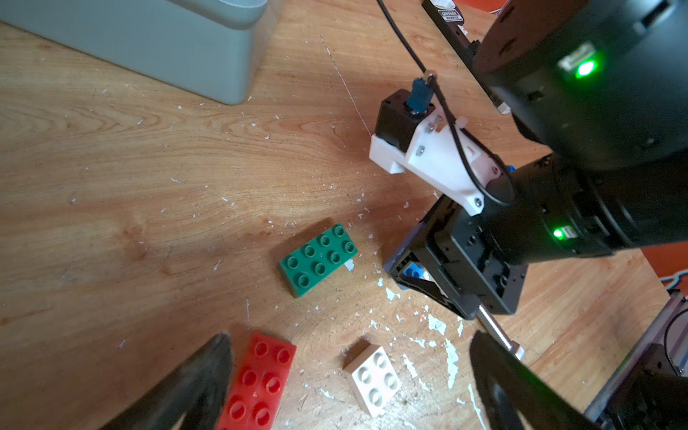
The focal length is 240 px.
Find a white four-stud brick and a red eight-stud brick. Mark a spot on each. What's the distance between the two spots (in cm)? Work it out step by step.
White four-stud brick: pixel (372, 378), depth ≈ 18.4 cm
Red eight-stud brick: pixel (260, 380), depth ≈ 15.9 cm
Gap in the image plane ≈ 7.8 cm
Depth gap = 18.4 - 15.9 = 2.5 cm
Straight-line distance = √(gap in the image plane² + depth gap²) = √(7.8² + 2.5²) = 8.2 cm
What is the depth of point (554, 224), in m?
0.133
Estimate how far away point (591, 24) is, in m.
0.076
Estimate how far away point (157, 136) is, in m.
0.205
